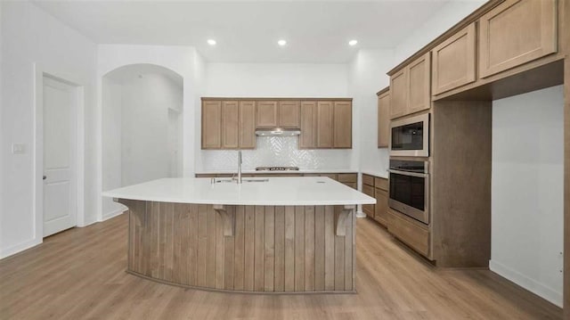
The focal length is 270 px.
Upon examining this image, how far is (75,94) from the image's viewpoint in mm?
4184

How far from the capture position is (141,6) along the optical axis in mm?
3445

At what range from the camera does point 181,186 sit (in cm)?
248

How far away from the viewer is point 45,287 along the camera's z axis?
91.5 inches

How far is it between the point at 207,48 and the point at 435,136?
400cm

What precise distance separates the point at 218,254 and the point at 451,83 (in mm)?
2565

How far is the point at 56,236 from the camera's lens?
12.2 ft

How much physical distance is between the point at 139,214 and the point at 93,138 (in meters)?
2.95

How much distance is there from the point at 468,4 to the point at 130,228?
4.28 meters

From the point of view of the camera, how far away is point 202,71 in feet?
17.4

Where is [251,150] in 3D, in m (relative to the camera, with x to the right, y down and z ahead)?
(-0.70, -0.20, 5.59)

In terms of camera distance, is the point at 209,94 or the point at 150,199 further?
the point at 209,94

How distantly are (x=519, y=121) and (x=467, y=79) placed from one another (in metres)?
0.67

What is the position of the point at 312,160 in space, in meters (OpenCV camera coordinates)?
(0.57, 0.00, 5.66)

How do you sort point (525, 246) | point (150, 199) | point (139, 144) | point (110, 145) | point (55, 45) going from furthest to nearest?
point (139, 144) → point (110, 145) → point (55, 45) → point (525, 246) → point (150, 199)

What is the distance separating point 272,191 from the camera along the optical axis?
2.20 metres

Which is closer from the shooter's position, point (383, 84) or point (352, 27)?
point (352, 27)

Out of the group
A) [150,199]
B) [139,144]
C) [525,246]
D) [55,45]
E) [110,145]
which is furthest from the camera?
[139,144]

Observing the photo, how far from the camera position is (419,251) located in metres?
2.88

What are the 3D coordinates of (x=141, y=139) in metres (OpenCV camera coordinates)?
(-3.06, -0.44, 5.68)

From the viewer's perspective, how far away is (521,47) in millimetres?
1773

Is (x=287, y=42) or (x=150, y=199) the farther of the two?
(x=287, y=42)

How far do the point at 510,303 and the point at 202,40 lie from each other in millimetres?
5022
